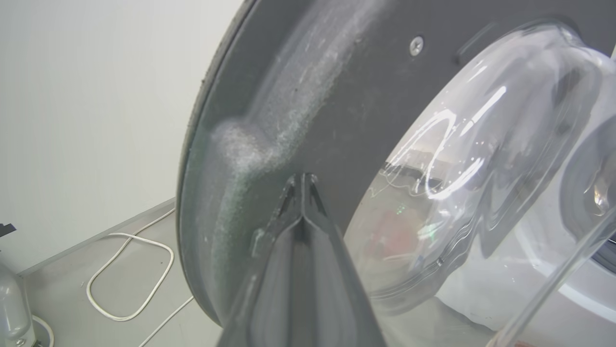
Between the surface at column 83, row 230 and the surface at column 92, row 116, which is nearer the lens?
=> The surface at column 92, row 116
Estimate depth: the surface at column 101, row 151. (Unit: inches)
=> Around 26.0 inches
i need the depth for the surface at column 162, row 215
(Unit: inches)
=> Around 34.1 inches
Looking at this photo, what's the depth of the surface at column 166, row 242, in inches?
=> Around 30.5 inches
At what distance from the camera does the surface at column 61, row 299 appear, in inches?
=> Around 23.5 inches
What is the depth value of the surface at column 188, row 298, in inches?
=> Around 24.5 inches
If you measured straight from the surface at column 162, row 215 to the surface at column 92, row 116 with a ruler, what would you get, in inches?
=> Around 16.1 inches
